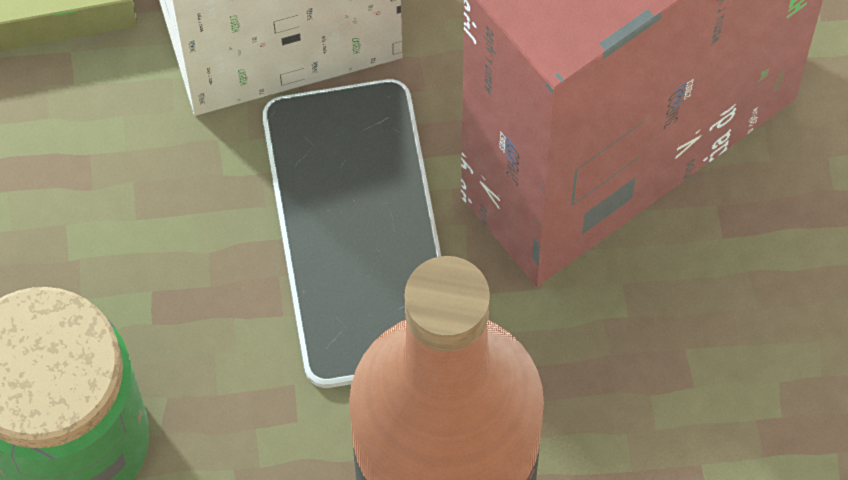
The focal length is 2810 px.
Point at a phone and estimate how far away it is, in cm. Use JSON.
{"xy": [348, 216], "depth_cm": 132.0}
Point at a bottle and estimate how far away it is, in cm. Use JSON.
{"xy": [446, 388], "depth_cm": 103.5}
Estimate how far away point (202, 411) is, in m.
1.293
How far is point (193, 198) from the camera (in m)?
1.333
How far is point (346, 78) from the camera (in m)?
1.357
